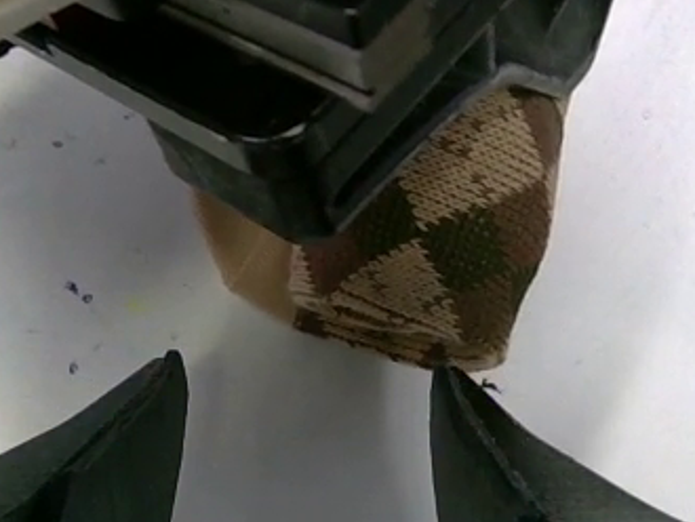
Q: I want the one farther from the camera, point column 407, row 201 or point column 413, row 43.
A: point column 407, row 201
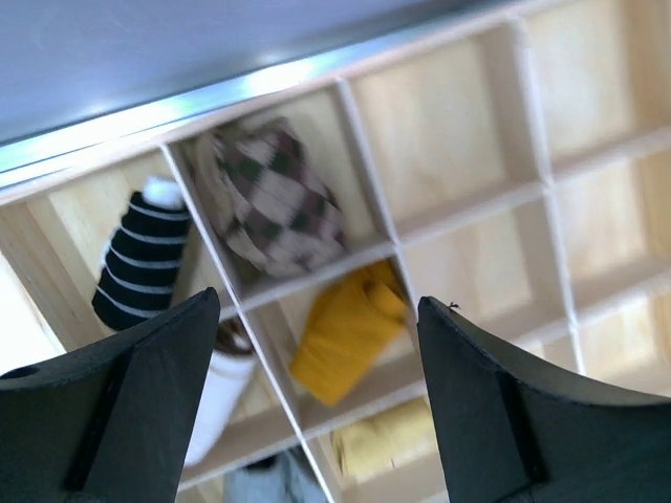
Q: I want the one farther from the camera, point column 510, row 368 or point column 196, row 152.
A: point column 196, row 152
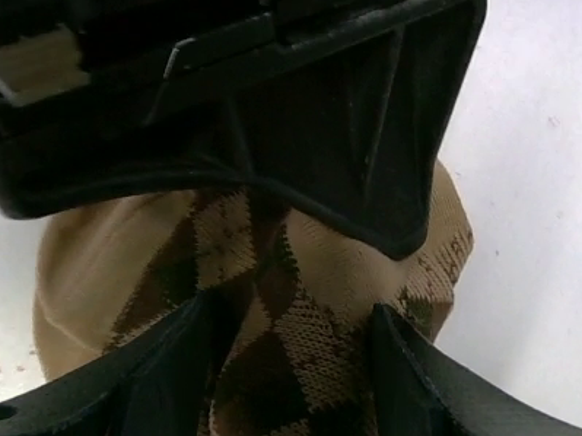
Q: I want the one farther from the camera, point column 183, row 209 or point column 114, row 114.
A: point column 183, row 209
